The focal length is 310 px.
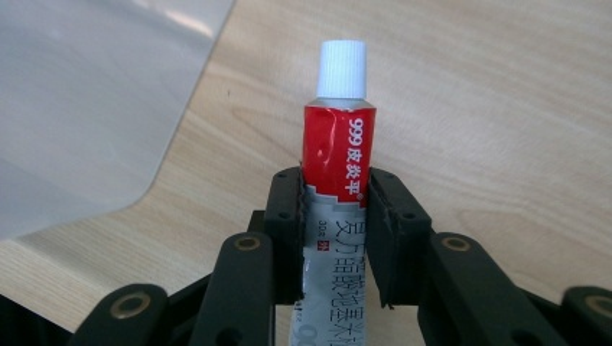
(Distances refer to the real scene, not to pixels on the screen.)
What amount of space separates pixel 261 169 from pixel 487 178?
0.326 feet

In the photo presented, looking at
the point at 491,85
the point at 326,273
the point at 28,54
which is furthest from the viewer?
the point at 28,54

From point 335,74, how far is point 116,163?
0.395 ft

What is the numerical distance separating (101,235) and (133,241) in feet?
0.056

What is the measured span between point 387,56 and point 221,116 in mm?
79

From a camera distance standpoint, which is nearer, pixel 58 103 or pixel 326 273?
pixel 326 273

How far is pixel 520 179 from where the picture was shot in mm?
134

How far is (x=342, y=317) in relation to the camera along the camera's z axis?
0.098 meters

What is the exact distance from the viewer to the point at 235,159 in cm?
14.7

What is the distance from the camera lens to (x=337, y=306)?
0.319ft

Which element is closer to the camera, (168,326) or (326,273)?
(168,326)

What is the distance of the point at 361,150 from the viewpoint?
0.302 feet

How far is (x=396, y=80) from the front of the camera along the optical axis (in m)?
0.137

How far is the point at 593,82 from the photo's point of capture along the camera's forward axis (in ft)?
0.422

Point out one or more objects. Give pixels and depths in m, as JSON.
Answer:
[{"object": "pale wooden tabletop", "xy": [492, 108], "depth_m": 0.133}, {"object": "white ribbed screw cap", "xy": [342, 68], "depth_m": 0.092}]

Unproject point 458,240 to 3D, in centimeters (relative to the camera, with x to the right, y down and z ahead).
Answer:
(3.6, 1.6, 7.4)

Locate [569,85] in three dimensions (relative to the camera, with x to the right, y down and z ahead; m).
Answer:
(0.110, -0.037, 0.130)

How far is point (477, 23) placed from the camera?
132mm
